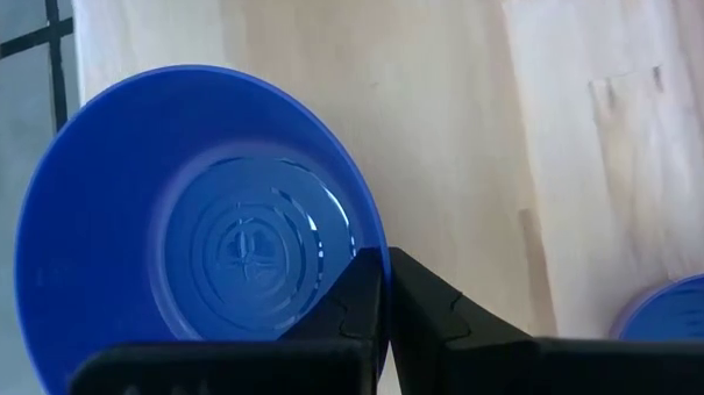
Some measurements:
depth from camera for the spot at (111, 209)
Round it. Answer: 15 cm.
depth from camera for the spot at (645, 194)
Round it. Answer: 24 cm.
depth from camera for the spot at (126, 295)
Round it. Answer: 15 cm.
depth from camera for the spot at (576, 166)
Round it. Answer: 25 cm.
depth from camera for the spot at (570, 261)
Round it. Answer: 25 cm.
